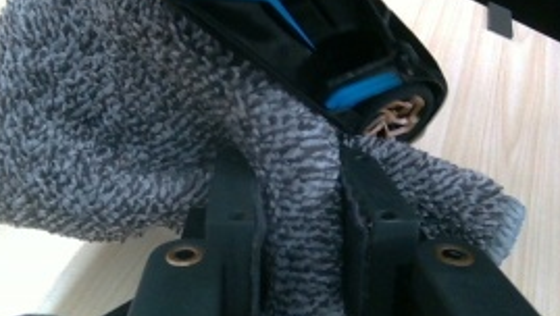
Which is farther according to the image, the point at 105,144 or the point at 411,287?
the point at 105,144

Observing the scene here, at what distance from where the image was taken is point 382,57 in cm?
9.3

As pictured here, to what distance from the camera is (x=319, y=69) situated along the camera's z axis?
0.295 ft

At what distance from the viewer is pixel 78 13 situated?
3.53 inches

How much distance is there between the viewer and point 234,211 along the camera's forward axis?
7.5cm

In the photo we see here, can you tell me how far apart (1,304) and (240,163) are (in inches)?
4.54

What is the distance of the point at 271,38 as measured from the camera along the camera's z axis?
8.1 cm

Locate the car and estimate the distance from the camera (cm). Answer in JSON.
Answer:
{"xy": [288, 1], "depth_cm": 7.7}

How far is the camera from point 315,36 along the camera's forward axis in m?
0.08

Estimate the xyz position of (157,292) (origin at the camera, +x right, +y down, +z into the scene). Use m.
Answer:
(-0.017, 0.018, 0.061)

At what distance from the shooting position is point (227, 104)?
0.09 metres

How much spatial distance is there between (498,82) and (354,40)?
28.5 centimetres

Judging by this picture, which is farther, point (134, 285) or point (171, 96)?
point (134, 285)

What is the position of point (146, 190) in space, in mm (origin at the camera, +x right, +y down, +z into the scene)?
(-29, 7, 96)

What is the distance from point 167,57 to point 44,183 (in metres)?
0.04

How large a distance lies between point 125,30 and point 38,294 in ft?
0.37

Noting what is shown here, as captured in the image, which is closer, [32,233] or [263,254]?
[263,254]

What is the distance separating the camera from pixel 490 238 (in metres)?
0.10
